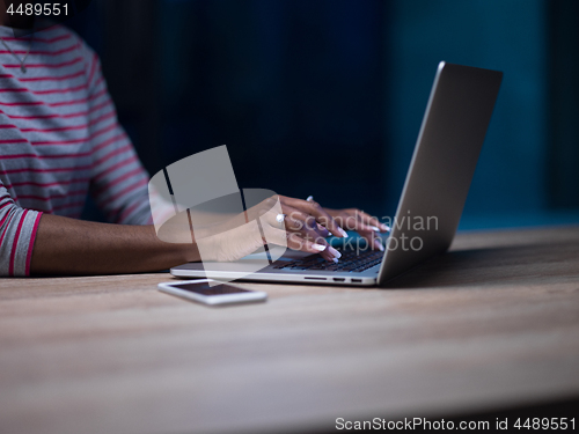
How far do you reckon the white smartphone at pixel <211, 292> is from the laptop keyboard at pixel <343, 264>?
7.7 in
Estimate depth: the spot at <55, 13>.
48.4 in
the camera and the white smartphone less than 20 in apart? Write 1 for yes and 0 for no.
0
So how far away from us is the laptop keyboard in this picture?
36.8 in
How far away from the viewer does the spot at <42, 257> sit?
38.3 in
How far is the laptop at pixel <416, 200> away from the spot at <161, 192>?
22.5 in
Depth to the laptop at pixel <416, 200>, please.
33.6 in
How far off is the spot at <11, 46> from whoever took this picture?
47.0 in
